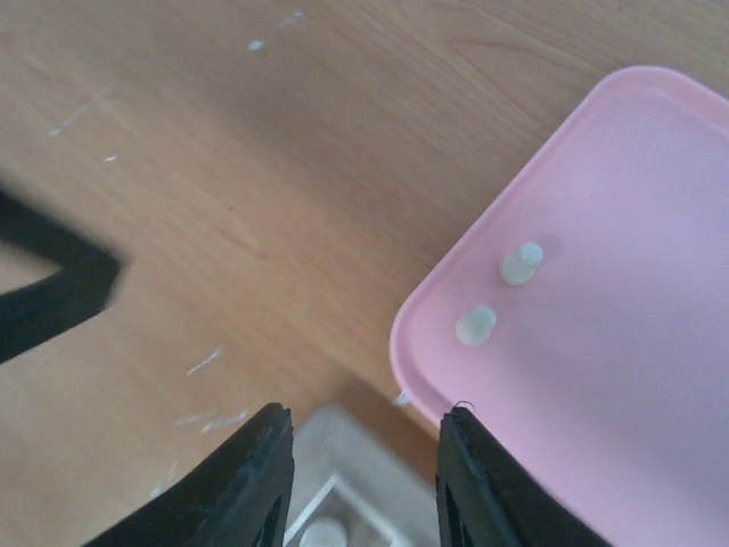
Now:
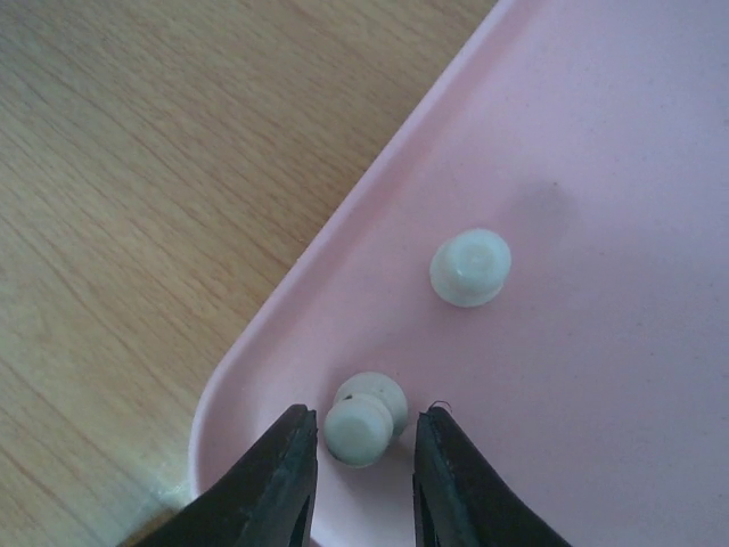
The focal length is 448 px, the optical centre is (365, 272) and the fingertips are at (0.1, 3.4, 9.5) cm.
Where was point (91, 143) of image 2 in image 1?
[322, 196]
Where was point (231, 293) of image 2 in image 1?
[397, 275]
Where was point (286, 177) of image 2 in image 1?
[426, 222]
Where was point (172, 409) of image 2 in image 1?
[363, 332]
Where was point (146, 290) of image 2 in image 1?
[351, 271]
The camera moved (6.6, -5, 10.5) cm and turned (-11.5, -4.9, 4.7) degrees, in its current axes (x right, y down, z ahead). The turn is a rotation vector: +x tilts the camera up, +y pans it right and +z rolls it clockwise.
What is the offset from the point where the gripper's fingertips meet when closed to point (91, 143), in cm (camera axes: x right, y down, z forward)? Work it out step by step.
In image 1: (322, 196)
Lens distortion: small
With the camera's turn undone = (322, 196) rotated by (11.5, 4.9, -4.7) degrees = (349, 102)
Shift in x = 349 - 91 = 258 px
Pixels from centre = 349 - 365 = -16 px
Depth = (focal length * move right - pixels from centre * move ahead) / shift = (448 * 6.6 - (-16) * 10.5) / 258 = (2956.8 - (-168)) / 258 = 3124.8 / 258 = 12.1 cm
Right of the camera ≈ -7.5 cm
Down from the camera ≈ -3.6 cm
From the fingertips = (right, down, depth) - fingertips = (-7.5, -3.6, 12.1) - (0.1, 3.4, 9.5) = (-7.6, -7.0, 2.6) cm
If I closed now, would that point be between the fingertips? no
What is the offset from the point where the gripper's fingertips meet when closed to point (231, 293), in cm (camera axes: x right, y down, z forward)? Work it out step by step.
In image 1: (397, 275)
Lens distortion: small
With the camera's turn undone = (397, 275) rotated by (11.5, 4.9, -4.7) degrees = (433, 179)
Shift in x = 433 - 231 = 202 px
Pixels from centre = 433 - 365 = 68 px
Depth = (focal length * move right - pixels from centre * move ahead) / shift = (448 * 6.6 - 68 * 10.5) / 202 = (2956.8 - 714) / 202 = 2242.8 / 202 = 11.1 cm
Right of the camera = (x - centre x) * depth / focal length = (231 - 365) * 11.1 / 448 = -3.3 cm
Down from the camera = (y - centre y) * depth / focal length = (293 - 272) * 11.1 / 448 = 0.5 cm
From the fingertips = (right, down, depth) - fingertips = (-3.3, 0.5, 11.1) - (0.1, 3.4, 9.5) = (-3.4, -2.9, 1.6) cm
If I closed now, would that point be between the fingertips? no
